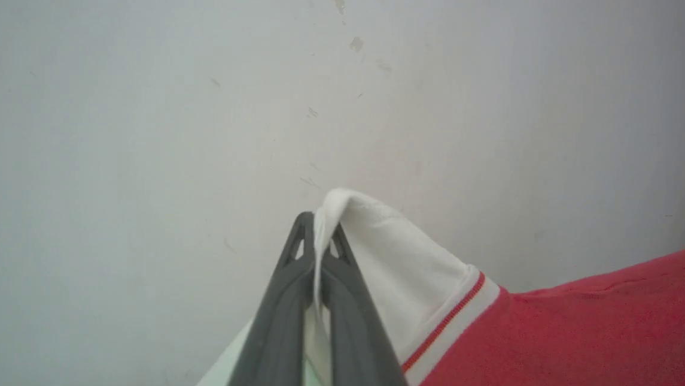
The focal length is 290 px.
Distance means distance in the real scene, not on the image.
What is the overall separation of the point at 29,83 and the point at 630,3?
83.1 cm

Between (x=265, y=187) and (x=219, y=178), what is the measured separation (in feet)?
0.200

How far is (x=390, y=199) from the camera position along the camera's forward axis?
447mm

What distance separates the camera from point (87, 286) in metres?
0.402

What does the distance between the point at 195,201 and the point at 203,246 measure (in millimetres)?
69

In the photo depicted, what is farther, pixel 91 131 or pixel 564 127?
pixel 564 127

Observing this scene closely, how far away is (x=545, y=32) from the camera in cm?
42.3

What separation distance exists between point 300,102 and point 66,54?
0.929 feet

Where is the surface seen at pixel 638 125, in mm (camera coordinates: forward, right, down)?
(496, 497, -113)

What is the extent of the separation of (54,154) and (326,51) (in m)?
0.370

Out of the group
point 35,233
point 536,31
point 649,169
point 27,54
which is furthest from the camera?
point 649,169

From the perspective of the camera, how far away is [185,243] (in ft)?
1.336

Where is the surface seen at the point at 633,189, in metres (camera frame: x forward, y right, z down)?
(0.541, 0.526, -0.007)

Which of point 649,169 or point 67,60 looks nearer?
point 67,60

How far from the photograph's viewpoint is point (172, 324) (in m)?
0.449

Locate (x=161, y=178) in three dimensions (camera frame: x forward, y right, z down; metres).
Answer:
(0.374, -0.237, -0.018)

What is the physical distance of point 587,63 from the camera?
44.7 cm

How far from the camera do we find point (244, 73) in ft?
1.188

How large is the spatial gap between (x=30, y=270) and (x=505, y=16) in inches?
29.61

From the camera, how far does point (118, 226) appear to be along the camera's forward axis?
15.02 inches

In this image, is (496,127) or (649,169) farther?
(649,169)

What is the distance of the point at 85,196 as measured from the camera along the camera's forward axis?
14.23 inches

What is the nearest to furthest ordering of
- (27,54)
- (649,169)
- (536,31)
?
1. (27,54)
2. (536,31)
3. (649,169)
